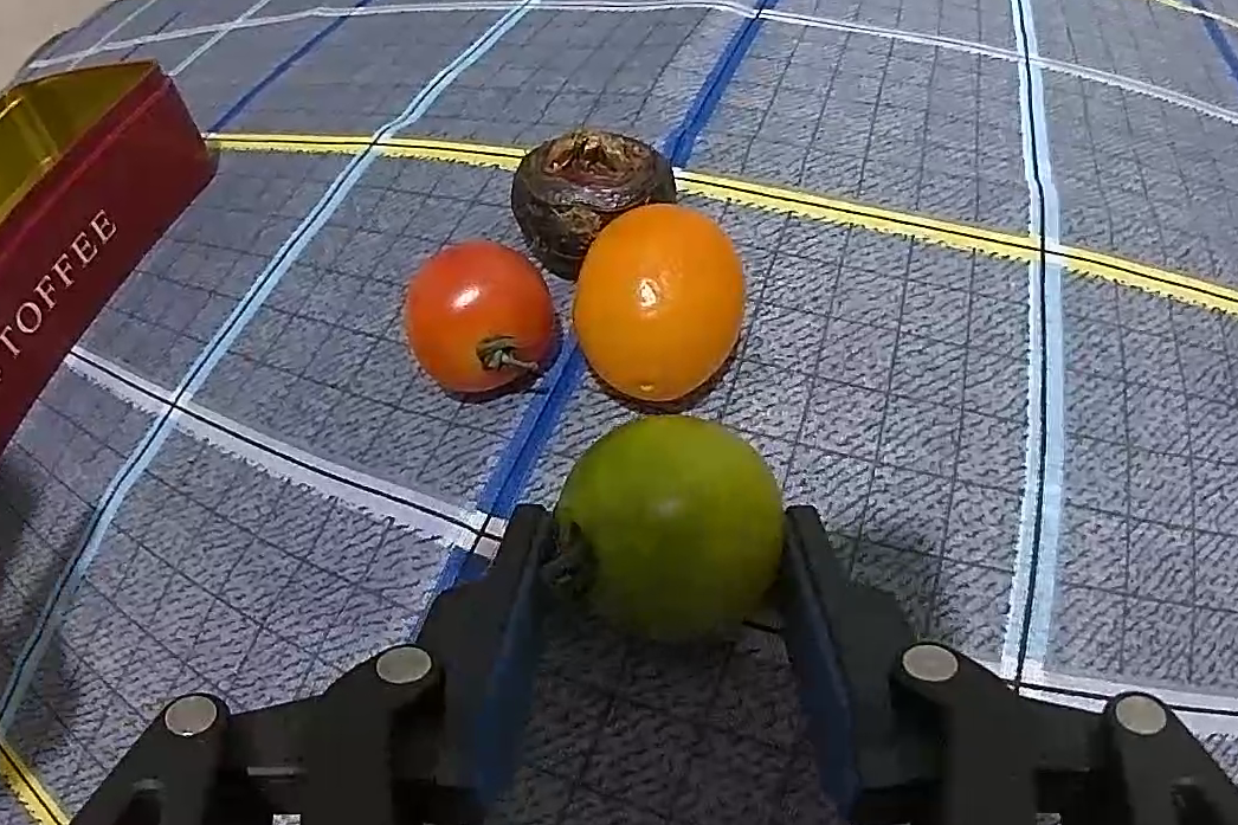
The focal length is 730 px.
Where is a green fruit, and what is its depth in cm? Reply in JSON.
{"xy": [671, 526], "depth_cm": 9.8}
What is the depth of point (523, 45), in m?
0.262
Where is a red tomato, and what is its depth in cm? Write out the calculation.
Position in the image: (478, 314)
Edge pixels: (462, 242), (498, 396)
Apparent size = √((498 − 462)² + (396 − 242)²) = 158 px
True size ≈ 3.3 cm
Depth = focal length × true size ÷ apparent size = 730 × 3.3 ÷ 158 = 15.2 cm
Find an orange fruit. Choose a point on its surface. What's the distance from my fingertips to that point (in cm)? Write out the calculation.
Where the fingertips would meet: pixel (664, 539), depth ≈ 12.9 cm
Orange fruit: pixel (657, 302), depth ≈ 13.2 cm
Forward = object depth − fingertip depth = 13.2 − 12.9 = 0.3 cm
Right of the fingertips ≈ -0.1 cm
Down from the fingertips ≈ -4.3 cm
Distance = √(forward² + right² + down²) = √(0.3² + (-0.1)² + (-4.3)²) = 4.3 cm
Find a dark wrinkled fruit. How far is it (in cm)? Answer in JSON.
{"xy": [592, 197], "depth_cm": 16.4}
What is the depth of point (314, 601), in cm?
12.7
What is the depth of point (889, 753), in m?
0.065
